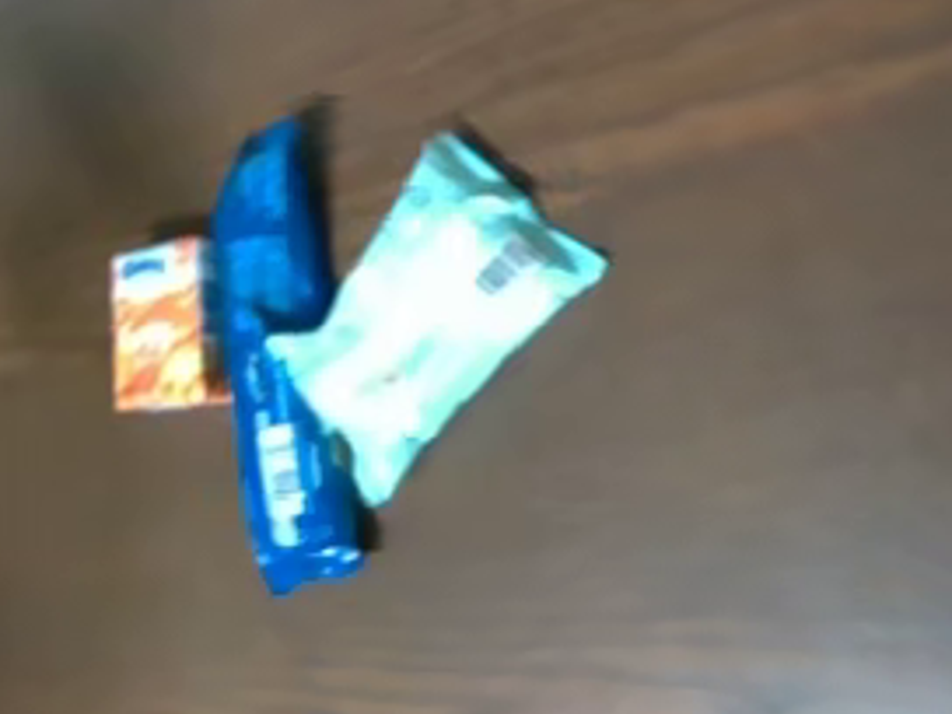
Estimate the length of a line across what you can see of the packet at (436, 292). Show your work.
Physical size ≈ 11.6 cm
Opposite edges: (319, 416), (527, 198)
Size in the image = √((527 - 319)² + (416 - 198)²) = 301 px
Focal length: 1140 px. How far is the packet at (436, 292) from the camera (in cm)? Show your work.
Distance = focal length · physical size / size in the image = 1140 · 11.6 / 301 = 43.9 cm
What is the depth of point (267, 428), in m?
0.464
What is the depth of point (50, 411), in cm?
59.0
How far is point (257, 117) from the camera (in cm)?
52.6
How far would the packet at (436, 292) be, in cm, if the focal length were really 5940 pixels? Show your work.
Distance = focal length · physical size / size in the image = 5940 · 11.6 / 301 = 228.9 cm
